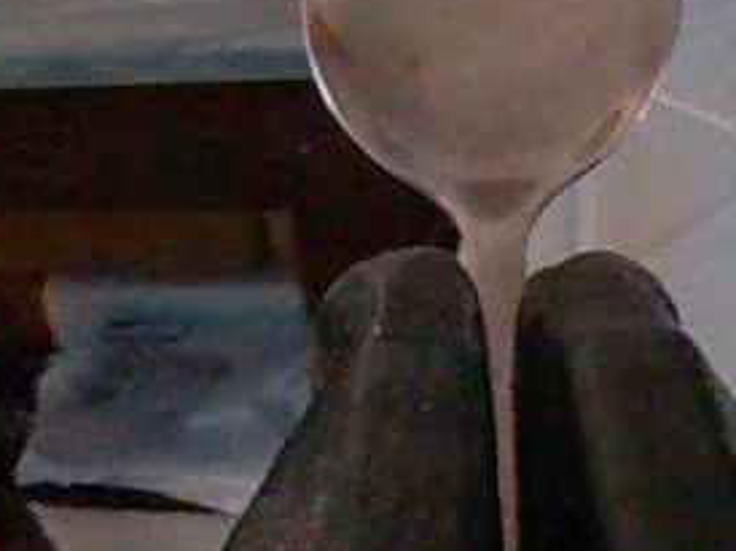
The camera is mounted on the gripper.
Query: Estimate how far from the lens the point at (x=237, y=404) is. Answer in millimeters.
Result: 972
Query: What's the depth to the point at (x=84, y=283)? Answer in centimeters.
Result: 110.9
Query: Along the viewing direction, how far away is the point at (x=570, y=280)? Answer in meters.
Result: 0.099
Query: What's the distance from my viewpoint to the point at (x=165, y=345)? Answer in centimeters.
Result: 106.3
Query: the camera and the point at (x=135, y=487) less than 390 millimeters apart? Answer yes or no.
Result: no
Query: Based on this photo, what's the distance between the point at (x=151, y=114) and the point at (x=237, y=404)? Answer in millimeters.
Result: 515
